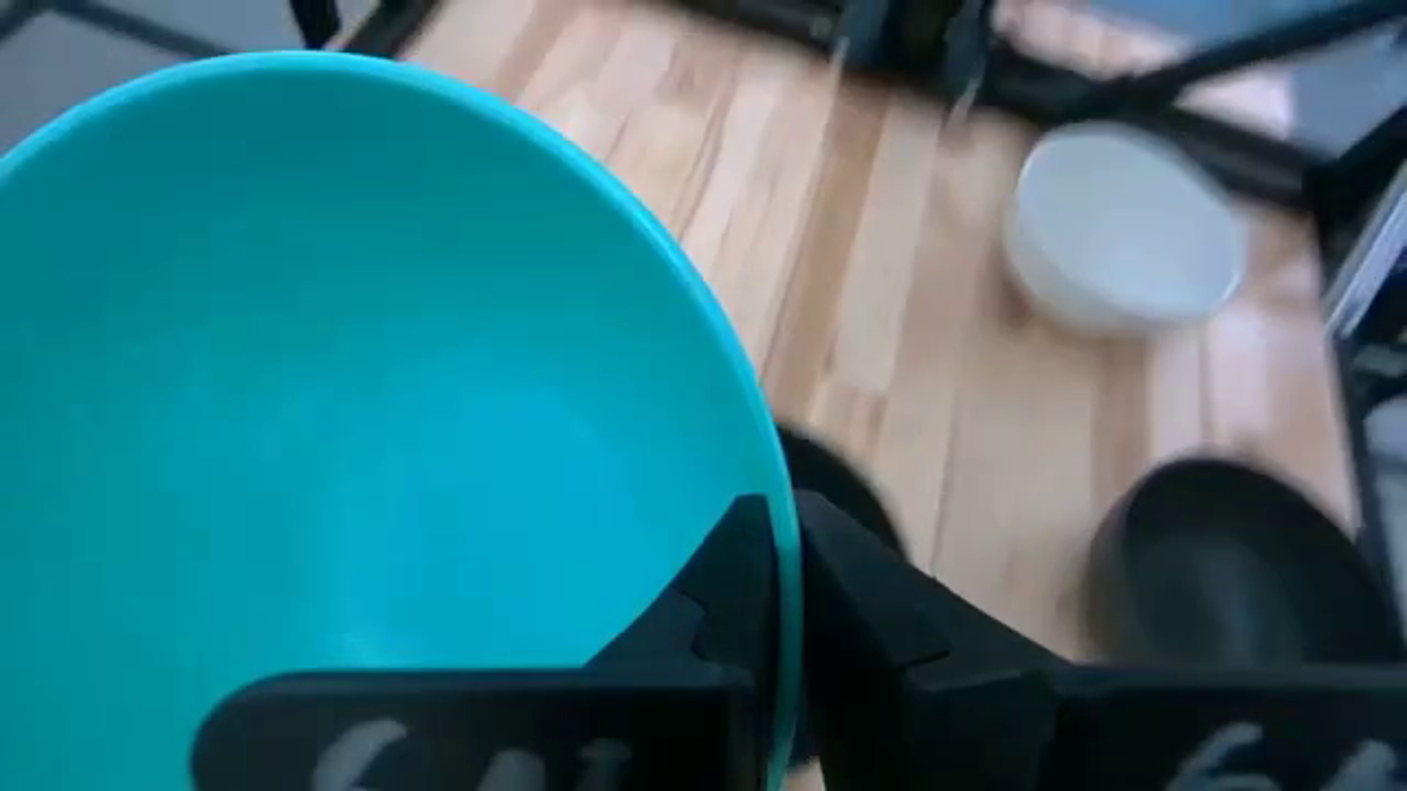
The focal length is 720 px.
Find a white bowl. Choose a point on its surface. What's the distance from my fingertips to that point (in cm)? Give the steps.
Where the fingertips would meet: at (776, 527), depth: about 11.0 cm
White bowl: at (1126, 229), depth: about 50.1 cm
Forward = object depth - fingertip depth = 50.1 - 11.0 = 39.1 cm
Right of the fingertips: about 28.4 cm
Down from the fingertips: about -14.2 cm
Straight-line distance = sqrt(forward^2 + right^2 + down^2) = sqrt(39.1^2 + 28.4^2 + (-14.2)^2) = 50.4 cm
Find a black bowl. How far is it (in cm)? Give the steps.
Pixel: (1234, 583)
Edges: (1091, 562), (1364, 562)
Span in the image = 1364 - 1091 = 273 px
Actual span: about 14.3 cm
Distance from the camera = focal length * actual span / span in the image = 720 * 14.3 / 273 = 37.7 cm
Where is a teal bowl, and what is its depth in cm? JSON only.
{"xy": [374, 363], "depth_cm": 14.3}
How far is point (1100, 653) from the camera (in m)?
0.394
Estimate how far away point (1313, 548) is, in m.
0.377
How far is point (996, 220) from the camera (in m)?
0.537
